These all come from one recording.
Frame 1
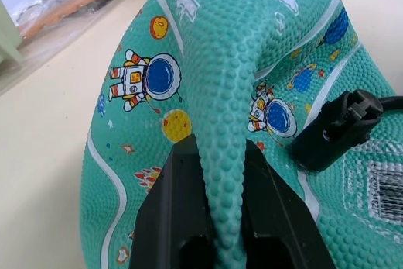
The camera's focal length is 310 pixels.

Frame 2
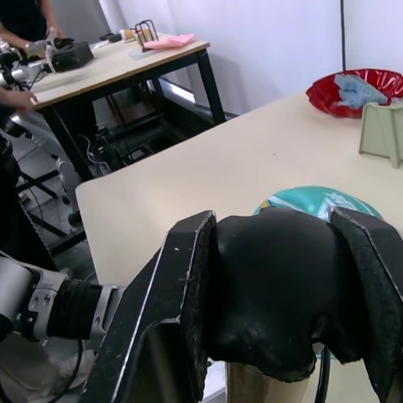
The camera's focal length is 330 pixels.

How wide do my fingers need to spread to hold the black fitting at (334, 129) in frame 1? 0.7 inches.
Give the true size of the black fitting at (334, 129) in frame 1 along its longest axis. 1.5 inches.
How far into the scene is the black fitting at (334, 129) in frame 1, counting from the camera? 4.4 inches.
